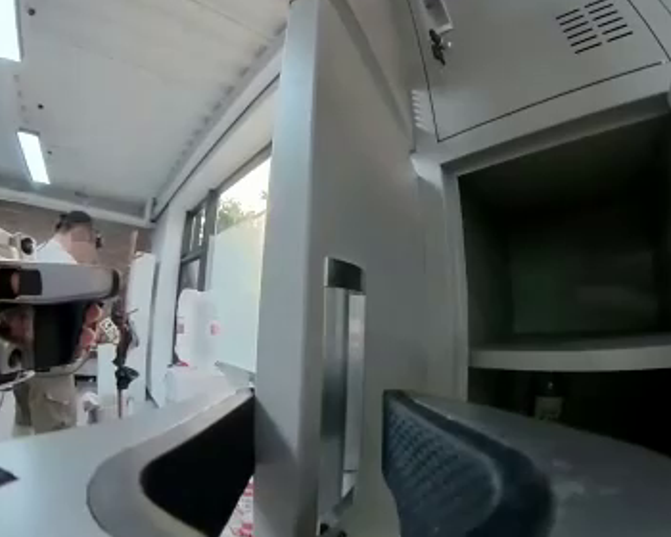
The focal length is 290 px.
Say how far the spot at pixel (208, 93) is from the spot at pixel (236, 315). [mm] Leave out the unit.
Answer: 1913
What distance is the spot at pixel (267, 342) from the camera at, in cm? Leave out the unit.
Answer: 9.7
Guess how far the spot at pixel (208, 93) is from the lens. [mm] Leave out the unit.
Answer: 1985
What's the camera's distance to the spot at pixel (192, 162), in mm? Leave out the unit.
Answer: 2730
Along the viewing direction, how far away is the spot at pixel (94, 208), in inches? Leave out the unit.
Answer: 138.4
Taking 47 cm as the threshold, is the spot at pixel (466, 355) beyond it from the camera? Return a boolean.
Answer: False
